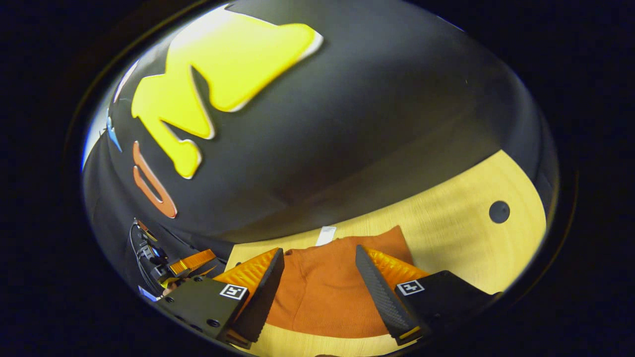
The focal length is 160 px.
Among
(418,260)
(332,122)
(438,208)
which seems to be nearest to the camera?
(332,122)

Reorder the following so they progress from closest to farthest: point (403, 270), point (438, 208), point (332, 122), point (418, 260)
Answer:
point (403, 270), point (332, 122), point (418, 260), point (438, 208)

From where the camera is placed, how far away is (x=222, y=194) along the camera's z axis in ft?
0.99

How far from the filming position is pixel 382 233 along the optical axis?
327mm

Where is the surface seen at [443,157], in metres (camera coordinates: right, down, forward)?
(0.236, -0.053, 0.231)

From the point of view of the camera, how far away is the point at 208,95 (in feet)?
0.47

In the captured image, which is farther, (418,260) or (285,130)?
(418,260)

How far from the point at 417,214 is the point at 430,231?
0.06 metres

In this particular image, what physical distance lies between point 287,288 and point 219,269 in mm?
710

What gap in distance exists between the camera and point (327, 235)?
0.42m

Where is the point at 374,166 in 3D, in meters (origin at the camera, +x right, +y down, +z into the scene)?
(0.091, -0.030, 0.246)

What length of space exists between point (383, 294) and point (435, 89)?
0.835ft

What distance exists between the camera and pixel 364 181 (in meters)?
0.28

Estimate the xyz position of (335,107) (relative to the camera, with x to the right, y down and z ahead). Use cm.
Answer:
(1.9, -10.1, 16.9)

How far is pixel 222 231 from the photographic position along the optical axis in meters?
0.48

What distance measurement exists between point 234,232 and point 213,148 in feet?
1.32

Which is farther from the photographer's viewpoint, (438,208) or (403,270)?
(438,208)

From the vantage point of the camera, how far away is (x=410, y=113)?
0.553ft

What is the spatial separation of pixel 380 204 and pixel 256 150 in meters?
0.29

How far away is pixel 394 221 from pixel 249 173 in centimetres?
32.7

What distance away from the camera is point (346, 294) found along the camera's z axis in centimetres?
24.5

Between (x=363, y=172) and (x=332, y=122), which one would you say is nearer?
(x=332, y=122)

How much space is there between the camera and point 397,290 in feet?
0.19
